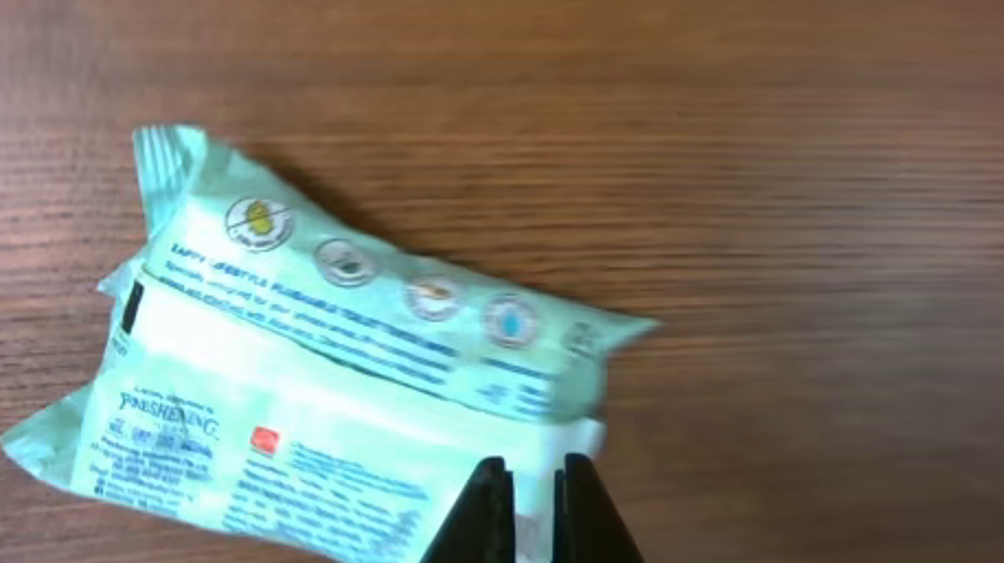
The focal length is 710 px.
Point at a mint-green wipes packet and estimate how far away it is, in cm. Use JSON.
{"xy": [321, 375], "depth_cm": 14.9}
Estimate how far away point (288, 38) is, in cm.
17.4
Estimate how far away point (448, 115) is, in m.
0.182
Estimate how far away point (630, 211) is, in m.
0.191
